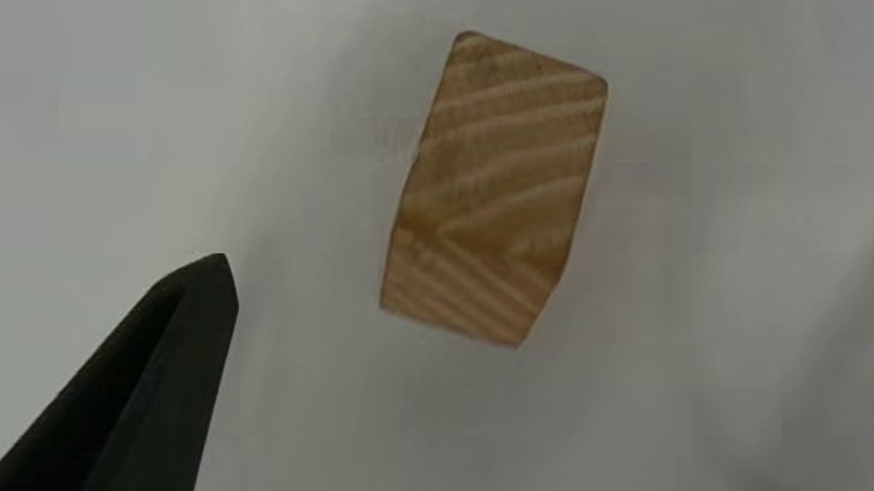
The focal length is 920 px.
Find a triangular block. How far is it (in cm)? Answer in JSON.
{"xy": [492, 190], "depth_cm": 13.2}
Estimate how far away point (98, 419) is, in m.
0.094
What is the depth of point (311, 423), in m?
0.169
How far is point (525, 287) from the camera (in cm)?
13.7
